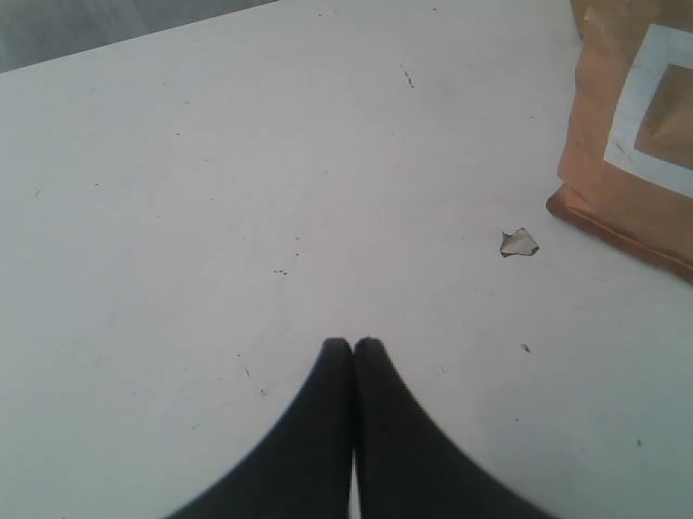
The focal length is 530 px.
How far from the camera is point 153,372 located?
0.980 ft

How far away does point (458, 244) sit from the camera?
322 millimetres

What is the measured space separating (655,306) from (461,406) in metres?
0.111

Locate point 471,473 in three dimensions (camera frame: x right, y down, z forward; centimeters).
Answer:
(1.6, 3.1, 6.9)

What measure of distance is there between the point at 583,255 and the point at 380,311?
117mm

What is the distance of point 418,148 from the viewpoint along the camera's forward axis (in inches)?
15.72

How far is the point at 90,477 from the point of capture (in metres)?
0.261

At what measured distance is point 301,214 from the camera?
0.371 metres

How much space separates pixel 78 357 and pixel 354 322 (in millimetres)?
165

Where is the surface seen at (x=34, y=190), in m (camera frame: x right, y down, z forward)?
(-0.266, -0.038, 0.461)

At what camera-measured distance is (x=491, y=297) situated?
0.290m

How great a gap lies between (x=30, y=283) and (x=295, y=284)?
19.4 cm

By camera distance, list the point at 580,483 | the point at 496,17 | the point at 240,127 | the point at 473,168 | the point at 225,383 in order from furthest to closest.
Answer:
the point at 496,17 > the point at 240,127 > the point at 473,168 > the point at 225,383 > the point at 580,483

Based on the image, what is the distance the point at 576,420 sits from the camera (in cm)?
23.6

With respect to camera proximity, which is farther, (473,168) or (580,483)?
(473,168)

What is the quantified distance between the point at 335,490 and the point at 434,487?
0.039 ft

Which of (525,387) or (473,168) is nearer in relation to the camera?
(525,387)

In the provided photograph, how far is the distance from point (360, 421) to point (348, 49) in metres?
0.502

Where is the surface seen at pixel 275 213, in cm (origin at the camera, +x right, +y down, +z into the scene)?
(-4.9, -1.6, 37.6)

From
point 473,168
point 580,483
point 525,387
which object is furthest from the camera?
point 473,168

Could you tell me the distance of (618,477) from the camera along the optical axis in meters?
0.217

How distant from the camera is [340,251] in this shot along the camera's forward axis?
13.27 inches

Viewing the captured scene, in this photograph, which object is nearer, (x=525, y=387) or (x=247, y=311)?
(x=525, y=387)
